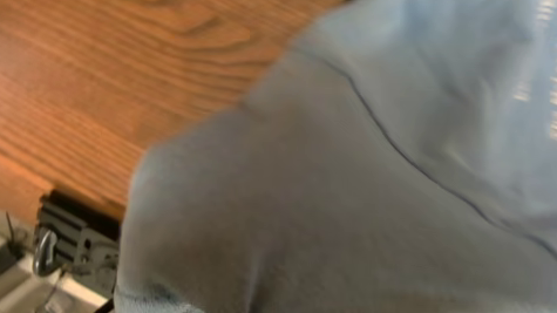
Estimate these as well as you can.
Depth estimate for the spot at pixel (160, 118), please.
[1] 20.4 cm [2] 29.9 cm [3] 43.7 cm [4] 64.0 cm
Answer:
[2]
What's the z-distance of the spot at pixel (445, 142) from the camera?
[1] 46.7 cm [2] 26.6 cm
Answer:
[2]
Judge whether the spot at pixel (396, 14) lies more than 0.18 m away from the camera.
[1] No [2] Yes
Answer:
[2]
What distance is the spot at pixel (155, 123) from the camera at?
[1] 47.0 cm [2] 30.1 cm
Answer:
[2]
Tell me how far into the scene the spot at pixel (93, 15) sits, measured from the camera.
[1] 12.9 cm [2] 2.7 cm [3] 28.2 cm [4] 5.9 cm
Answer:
[3]
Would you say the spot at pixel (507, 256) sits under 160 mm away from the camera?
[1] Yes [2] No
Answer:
[2]
